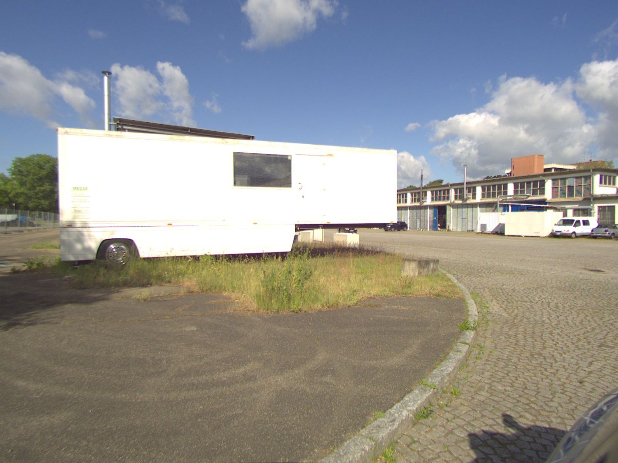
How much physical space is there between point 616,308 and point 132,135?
11.3 meters

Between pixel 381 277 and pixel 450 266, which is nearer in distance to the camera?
pixel 381 277

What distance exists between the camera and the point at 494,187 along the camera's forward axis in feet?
183

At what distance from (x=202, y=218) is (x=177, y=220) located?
3.03 ft

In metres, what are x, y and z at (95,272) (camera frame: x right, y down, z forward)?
(-5.35, 0.99, 9.33)

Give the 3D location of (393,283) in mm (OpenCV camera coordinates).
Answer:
(1807, 1063, 8379)

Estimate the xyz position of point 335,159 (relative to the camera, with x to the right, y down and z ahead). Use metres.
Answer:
(0.85, -2.25, 12.48)

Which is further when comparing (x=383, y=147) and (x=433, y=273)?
(x=383, y=147)

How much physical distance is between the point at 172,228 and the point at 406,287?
6.41m

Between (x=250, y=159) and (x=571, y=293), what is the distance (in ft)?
32.6

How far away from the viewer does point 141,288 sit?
7992mm

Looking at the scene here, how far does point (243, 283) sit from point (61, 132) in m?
6.35

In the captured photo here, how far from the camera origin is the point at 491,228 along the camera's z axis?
50648 mm

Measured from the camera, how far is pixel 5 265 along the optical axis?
1133cm

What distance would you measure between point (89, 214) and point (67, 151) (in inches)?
63.9

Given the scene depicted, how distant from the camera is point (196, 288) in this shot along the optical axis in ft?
25.2

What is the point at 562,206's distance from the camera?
4410 cm

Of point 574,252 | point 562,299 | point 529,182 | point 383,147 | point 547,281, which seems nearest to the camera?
point 562,299

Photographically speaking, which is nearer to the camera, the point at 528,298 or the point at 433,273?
the point at 528,298

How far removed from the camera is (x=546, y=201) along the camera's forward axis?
49317mm

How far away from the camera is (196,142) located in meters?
10.7

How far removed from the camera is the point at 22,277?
910 centimetres

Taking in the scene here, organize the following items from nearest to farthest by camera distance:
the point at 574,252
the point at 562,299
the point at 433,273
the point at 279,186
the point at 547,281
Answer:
the point at 562,299
the point at 433,273
the point at 547,281
the point at 279,186
the point at 574,252
